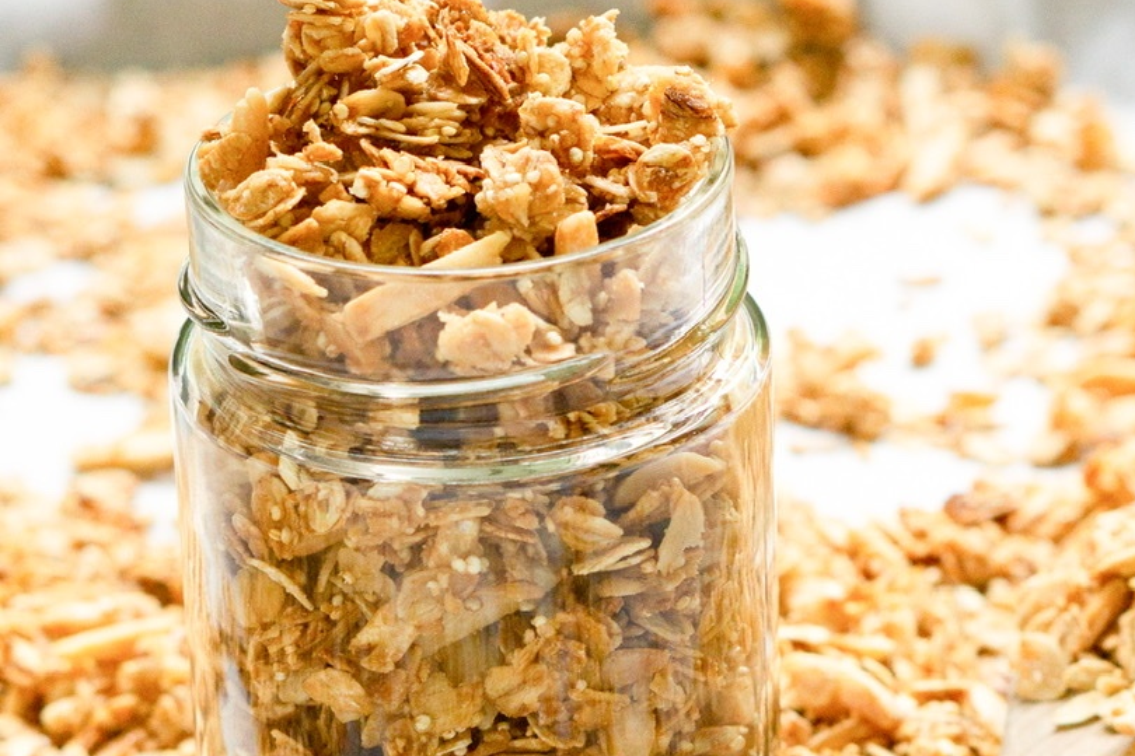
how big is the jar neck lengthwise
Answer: 2.7 inches.
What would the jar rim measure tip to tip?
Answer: 2.5 inches.
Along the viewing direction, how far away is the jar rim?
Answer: 16.3 inches.
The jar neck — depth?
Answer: 16.5 inches.
